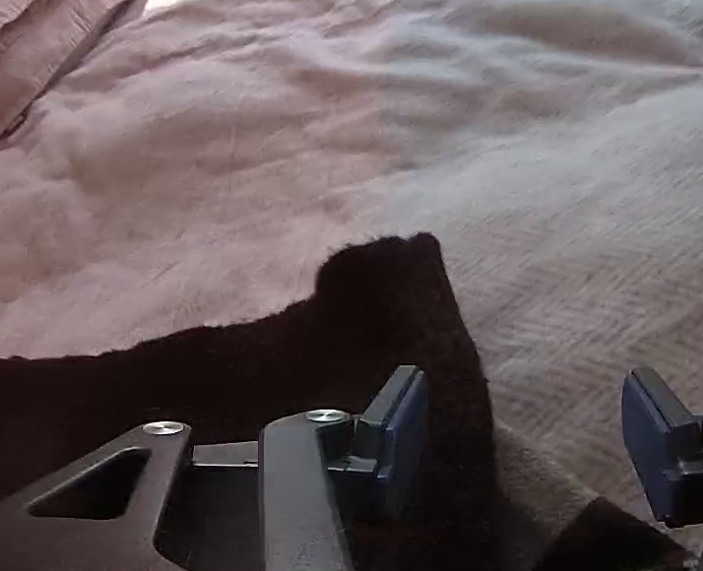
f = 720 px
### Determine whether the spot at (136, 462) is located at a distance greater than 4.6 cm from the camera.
Yes

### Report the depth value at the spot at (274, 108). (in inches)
About 18.4 in

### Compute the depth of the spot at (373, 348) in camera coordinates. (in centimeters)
About 21.6 cm

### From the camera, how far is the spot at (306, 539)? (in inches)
About 2.9 in

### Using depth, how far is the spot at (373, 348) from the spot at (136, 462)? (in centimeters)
About 12.8 cm

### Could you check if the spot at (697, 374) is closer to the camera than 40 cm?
Yes

